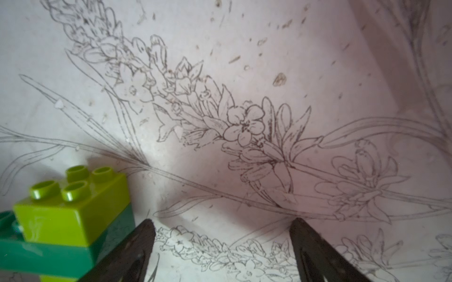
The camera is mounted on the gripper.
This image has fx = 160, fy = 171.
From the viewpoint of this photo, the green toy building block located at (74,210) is 68 mm away.
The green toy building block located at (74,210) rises 32 mm from the tabletop.
